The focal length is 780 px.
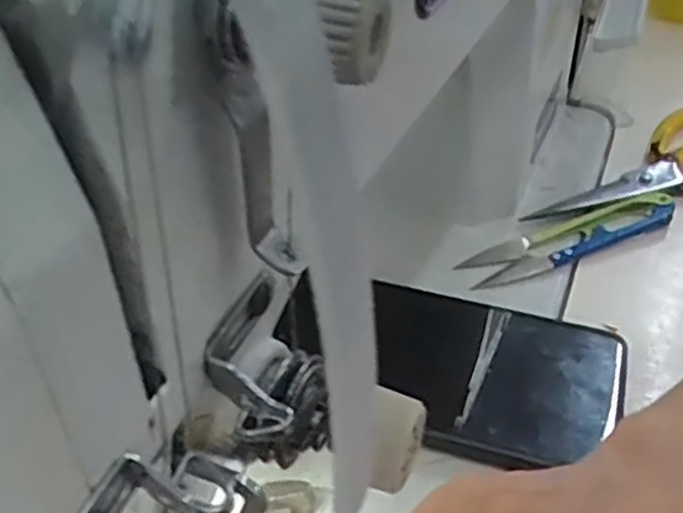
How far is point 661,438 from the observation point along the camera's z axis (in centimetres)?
25.8

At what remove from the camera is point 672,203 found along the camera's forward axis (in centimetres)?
41.2

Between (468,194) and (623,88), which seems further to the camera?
(623,88)

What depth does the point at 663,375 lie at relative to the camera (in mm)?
331

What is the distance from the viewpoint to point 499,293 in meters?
0.37

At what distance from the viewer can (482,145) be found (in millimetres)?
394

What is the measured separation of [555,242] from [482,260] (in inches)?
1.53

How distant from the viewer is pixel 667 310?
14.16 inches

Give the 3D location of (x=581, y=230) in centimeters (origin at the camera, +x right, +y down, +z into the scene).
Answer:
(12.4, -1.3, 40.2)

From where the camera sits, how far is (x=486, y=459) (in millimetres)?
296

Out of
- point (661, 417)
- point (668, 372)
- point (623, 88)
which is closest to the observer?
point (661, 417)

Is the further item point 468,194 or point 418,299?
point 468,194

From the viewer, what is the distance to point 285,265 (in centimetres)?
13.9

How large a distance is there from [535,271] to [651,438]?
0.13 m

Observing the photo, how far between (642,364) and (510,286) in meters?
0.07

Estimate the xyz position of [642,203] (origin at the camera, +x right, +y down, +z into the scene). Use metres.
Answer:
(0.160, -0.028, 0.412)

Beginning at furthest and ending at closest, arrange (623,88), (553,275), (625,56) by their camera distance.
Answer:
1. (623,88)
2. (625,56)
3. (553,275)

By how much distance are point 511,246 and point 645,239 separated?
6.8 cm

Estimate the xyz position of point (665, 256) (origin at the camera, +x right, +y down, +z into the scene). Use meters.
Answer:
(0.162, 0.000, 0.388)

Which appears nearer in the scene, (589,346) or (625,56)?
(589,346)

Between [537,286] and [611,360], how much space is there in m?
0.06

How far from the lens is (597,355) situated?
12.93 inches
